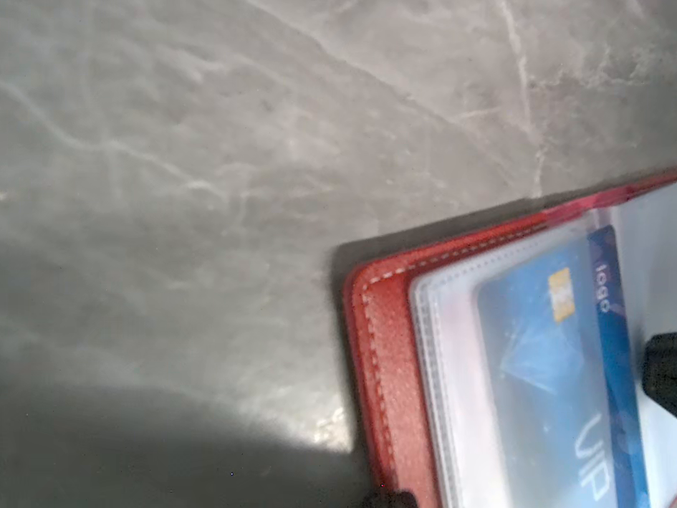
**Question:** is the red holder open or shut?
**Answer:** it's open, with the clear sleeves inside showing.

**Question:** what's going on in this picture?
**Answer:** a red card holder with clear plastic sleeves and blue cards inside lies on a grey marbled surface, with dark gripper tips at the edge of the view.

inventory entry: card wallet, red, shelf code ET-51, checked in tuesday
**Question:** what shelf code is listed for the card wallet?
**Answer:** the shelf code is ET-51.

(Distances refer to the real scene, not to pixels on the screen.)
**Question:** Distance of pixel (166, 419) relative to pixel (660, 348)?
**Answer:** approx. 124 millimetres

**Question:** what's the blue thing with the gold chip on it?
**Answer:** a vip card

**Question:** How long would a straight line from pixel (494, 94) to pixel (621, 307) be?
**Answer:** approx. 66 millimetres

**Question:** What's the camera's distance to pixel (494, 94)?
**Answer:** approx. 113 millimetres

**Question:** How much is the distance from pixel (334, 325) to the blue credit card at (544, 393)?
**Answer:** approx. 56 millimetres

